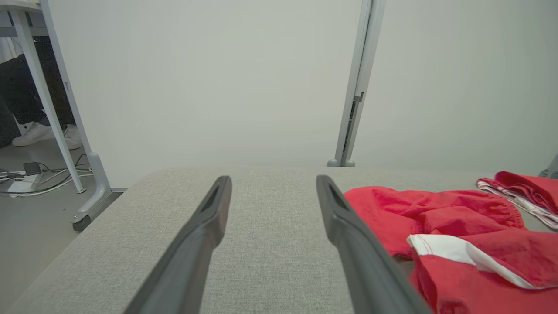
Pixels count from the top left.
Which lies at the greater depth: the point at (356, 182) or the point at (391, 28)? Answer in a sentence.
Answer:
Of the point at (356, 182) and the point at (391, 28), the camera is farther from the point at (391, 28).
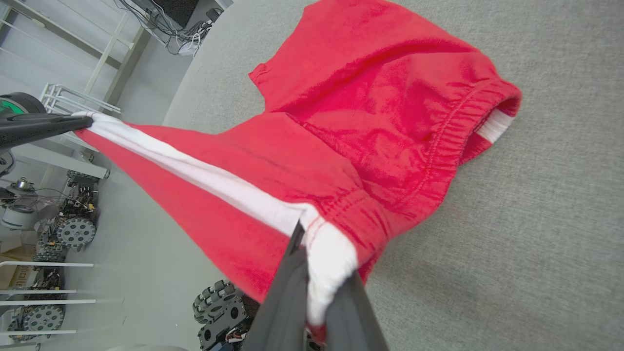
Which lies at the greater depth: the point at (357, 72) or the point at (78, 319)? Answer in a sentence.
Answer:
Of the point at (357, 72) and the point at (78, 319), the camera is farther from the point at (78, 319).
